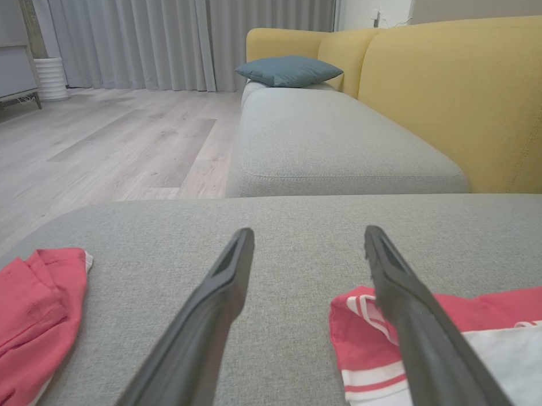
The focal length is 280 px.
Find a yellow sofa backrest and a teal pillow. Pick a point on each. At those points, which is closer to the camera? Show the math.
Yellow sofa backrest: pixel (523, 91), depth ≈ 56.5 cm
Teal pillow: pixel (296, 71), depth ≈ 154.9 cm
Depths: 56.5 < 154.9
Answer: yellow sofa backrest
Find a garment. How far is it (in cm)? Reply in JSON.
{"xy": [6, 333], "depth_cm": 17.3}
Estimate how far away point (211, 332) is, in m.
0.067
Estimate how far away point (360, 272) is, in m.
0.271
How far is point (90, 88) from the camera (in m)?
3.139
